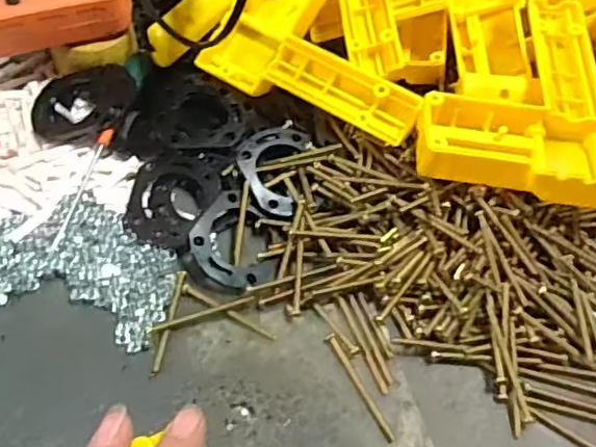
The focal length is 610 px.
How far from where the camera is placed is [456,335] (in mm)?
324

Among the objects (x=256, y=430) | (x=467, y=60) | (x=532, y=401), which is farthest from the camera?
(x=467, y=60)

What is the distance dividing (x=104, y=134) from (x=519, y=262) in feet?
0.820

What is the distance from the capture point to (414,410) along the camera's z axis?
12.25 inches

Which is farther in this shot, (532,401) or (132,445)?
(532,401)

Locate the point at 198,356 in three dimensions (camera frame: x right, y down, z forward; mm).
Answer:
(-50, 65, 312)

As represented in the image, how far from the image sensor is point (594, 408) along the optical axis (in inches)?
12.74

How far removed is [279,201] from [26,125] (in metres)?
0.164

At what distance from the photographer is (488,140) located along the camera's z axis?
35.2 centimetres

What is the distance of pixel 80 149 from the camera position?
1.198ft

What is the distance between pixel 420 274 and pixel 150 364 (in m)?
0.146

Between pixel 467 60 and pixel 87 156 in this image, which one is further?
pixel 467 60

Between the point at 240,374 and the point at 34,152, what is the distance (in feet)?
0.592

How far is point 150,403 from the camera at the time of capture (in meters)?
0.298

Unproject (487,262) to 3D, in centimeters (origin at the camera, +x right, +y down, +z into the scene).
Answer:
(10.1, 2.0, 33.9)

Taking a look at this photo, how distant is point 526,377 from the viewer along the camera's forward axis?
327 mm

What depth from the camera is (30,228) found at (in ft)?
1.104

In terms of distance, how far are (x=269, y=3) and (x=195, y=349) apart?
9.34 inches

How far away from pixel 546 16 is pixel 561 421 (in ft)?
0.821

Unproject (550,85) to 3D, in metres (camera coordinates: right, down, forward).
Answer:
(0.152, -0.084, 0.371)

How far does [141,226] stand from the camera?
34.3cm

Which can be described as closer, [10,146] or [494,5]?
[10,146]

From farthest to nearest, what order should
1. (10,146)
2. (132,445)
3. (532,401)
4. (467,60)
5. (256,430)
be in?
1. (467,60)
2. (10,146)
3. (532,401)
4. (256,430)
5. (132,445)
